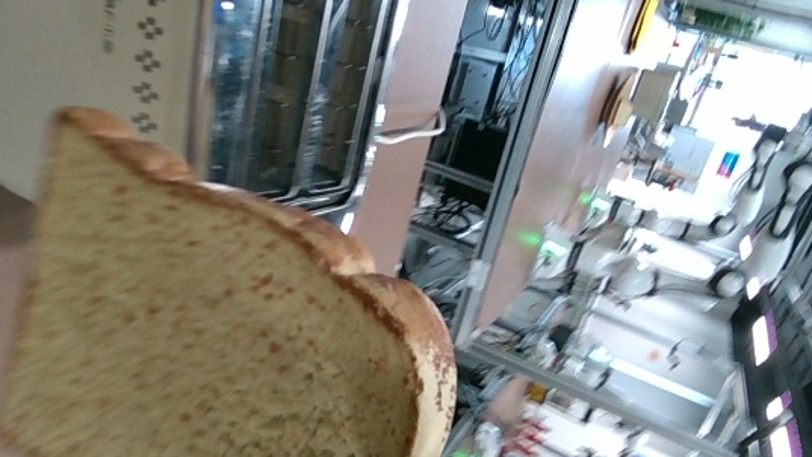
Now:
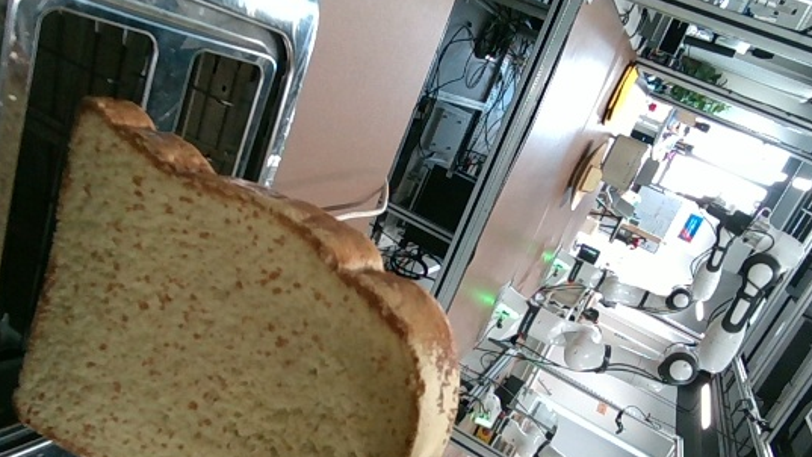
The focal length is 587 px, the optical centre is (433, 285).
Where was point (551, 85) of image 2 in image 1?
[575, 14]
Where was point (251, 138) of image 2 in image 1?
[386, 2]
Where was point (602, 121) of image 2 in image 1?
[627, 52]
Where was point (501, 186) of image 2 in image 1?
[537, 120]
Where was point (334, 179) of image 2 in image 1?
[399, 102]
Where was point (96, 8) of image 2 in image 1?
out of view
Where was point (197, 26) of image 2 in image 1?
out of view
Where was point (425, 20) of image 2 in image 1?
out of view
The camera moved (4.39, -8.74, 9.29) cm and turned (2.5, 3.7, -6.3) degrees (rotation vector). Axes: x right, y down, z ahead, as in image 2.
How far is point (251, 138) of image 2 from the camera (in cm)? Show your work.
Match in image 1: (386, 2)
Lens distortion: small
With the camera's turn undone = (386, 2) rotated by (-2.5, -3.7, 6.3) degrees = (379, 26)
Disparity in x = 379 - 251 = 128 px
Pixels from centre = 379 - 433 = -54 px
Depth = (focal length * move right - pixels from centre * move ahead) / disparity = (587 * 4.39 - (-54) * 9.29) / 128 = (2576.93 - (-501.66)) / 128 = 3078.59 / 128 = 24.1 cm
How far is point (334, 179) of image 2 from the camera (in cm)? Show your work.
Match in image 1: (399, 102)
Lens distortion: small
With the camera's turn undone = (399, 102) rotated by (-2.5, -3.7, 6.3) degrees = (380, 124)
Disparity in y = 124 - 179 = -55 px
Pixels from centre = 124 - 285 = -161 px
Depth = (focal length * move down - pixels from centre * move ahead) / disparity = (587 * (-8.74) - (-161) * 9.29) / (-55) = (-5130.38 - (-1495.69)) / (-55) = -3634.69 / (-55) = 66.1 cm
